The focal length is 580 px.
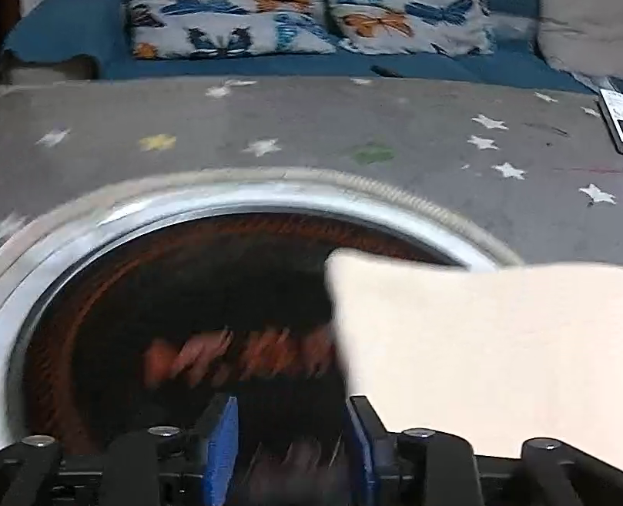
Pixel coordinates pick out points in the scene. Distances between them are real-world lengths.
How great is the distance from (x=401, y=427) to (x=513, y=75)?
1.776m

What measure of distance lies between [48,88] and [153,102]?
11.5 cm

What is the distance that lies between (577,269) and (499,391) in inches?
4.15

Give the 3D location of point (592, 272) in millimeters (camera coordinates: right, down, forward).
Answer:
(153, 10, 285)

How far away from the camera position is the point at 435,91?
51.9 centimetres

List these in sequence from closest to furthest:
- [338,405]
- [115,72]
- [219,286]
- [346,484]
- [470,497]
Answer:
1. [470,497]
2. [346,484]
3. [338,405]
4. [219,286]
5. [115,72]

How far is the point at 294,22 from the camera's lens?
1655 millimetres

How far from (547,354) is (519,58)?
1977 millimetres

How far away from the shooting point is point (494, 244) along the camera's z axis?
1.037ft

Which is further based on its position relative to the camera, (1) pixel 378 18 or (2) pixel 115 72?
(1) pixel 378 18

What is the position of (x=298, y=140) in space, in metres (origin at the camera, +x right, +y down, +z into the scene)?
(-0.009, -0.079, 0.400)

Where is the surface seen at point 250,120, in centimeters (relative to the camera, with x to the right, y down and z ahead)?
(-4.5, -10.0, 42.3)

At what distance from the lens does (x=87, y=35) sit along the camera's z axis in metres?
1.158

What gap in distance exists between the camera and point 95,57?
1148 mm

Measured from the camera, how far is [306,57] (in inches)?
62.81

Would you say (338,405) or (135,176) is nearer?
(338,405)

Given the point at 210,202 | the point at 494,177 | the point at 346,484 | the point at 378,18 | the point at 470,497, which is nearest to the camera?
the point at 470,497

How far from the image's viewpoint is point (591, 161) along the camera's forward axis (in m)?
0.429

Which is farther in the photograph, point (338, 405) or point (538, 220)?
point (538, 220)

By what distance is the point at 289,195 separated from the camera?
0.343 metres

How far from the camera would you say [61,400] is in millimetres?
206

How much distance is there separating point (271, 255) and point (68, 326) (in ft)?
0.357

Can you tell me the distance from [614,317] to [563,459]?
0.659 ft
